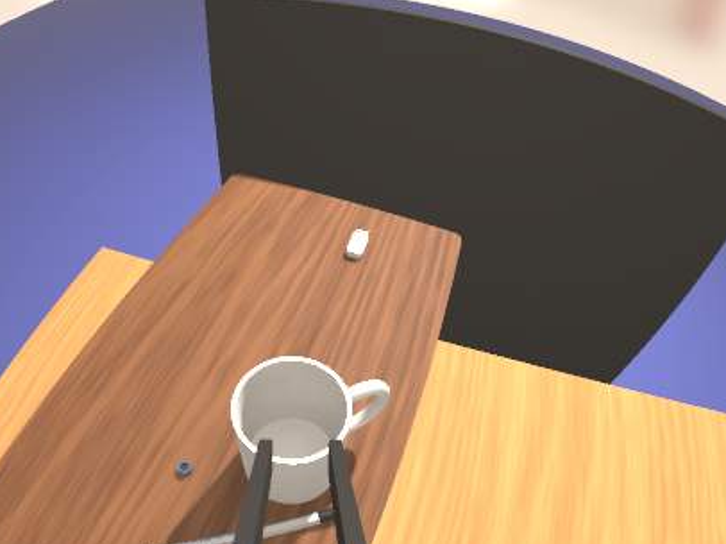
(1) What depth does the camera see the mug at (299, 421) at? Answer in a sentence.
Solution: Looking through the camera, the mug at (299, 421) is about 32.9 centimeters away.
(2) Compare the depth of the point at (118, 195) and the pencil at (227, 537); which is closer to the camera? Answer in a sentence.
Solution: Looking at the point at (118, 195) and the pencil at (227, 537), what sits nearer the lens is the pencil at (227, 537).
(3) Please tell me whether the plug at (358, 244) or the point at (533, 221) is farther from the camera. Answer in a sentence.
Solution: Between the point at (533, 221) and the plug at (358, 244), the one that lies farther from the camera is the point at (533, 221).
(4) Is the separation between the point at (453, 321) and the camera under 36 centimeters? True or false?
Solution: false
